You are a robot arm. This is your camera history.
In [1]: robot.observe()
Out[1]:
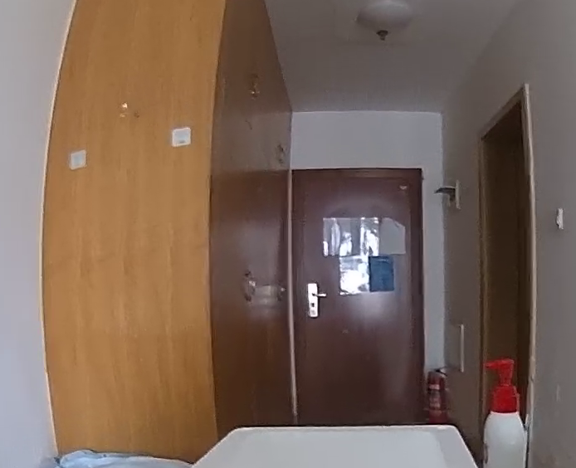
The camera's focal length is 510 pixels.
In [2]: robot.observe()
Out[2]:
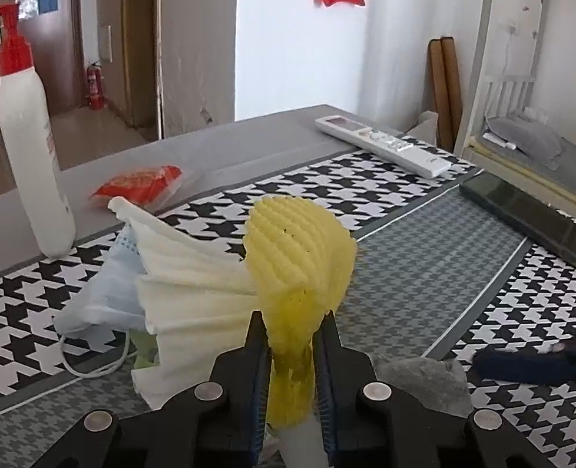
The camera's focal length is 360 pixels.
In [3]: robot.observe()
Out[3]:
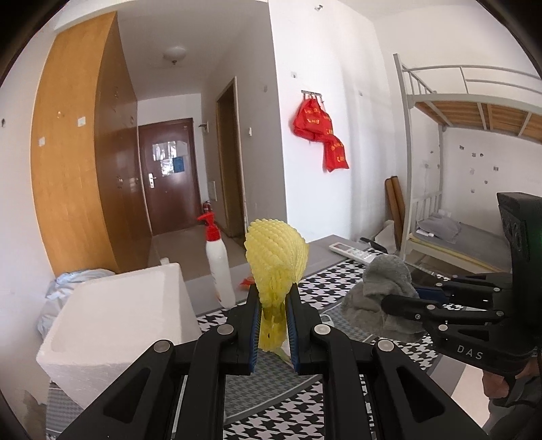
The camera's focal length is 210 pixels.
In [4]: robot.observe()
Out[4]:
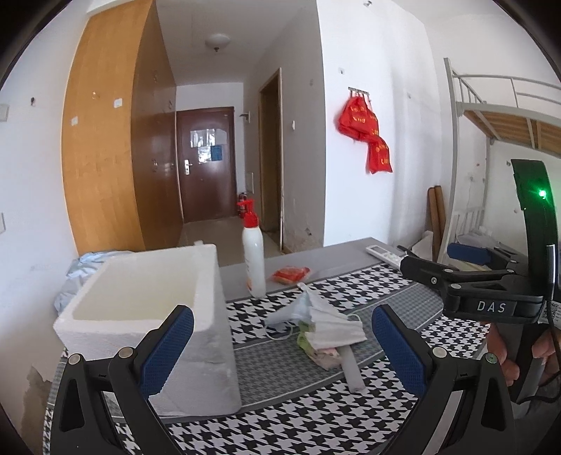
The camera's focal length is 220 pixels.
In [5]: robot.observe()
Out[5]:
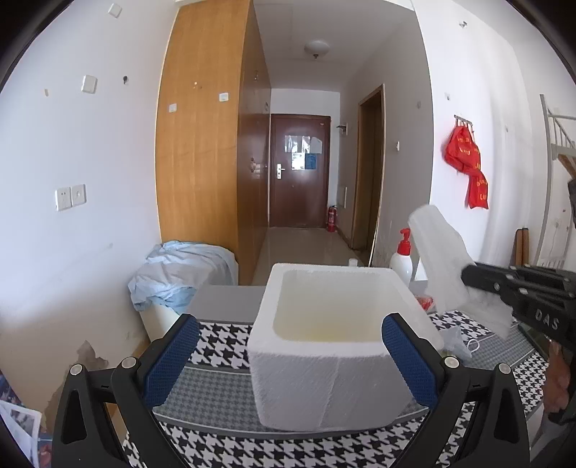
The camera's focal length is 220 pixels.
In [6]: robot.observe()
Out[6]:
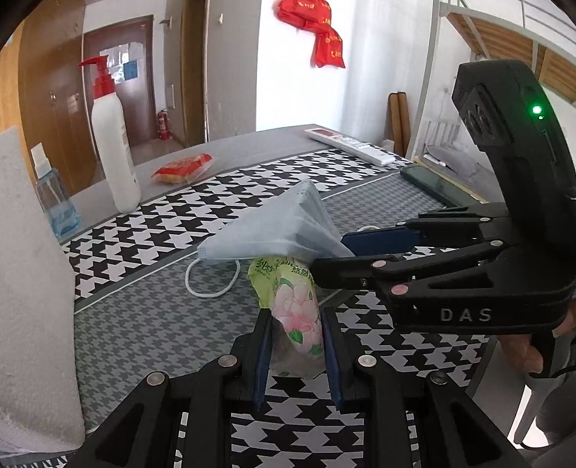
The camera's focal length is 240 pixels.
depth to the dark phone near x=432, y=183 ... 0.32 meters
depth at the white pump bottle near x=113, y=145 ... 0.20 meters
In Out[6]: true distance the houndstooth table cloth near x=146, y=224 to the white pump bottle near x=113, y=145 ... 0.10 meters
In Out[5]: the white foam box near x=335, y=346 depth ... 0.17 meters
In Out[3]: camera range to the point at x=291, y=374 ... 0.26 meters
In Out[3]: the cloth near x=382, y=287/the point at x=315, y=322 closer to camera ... the point at x=315, y=322
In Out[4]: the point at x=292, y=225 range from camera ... 2.10 meters
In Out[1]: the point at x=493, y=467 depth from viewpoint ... 0.42 meters
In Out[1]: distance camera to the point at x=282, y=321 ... 3.42 meters
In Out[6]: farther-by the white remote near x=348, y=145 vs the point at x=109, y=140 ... 0.21 meters
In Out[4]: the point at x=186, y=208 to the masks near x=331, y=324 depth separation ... 3.26 meters
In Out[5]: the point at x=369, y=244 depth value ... 2.50 meters
